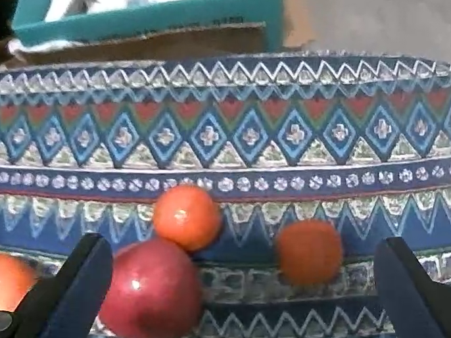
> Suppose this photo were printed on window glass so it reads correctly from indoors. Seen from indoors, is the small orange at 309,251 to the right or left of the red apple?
right
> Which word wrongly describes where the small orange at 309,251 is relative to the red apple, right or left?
left
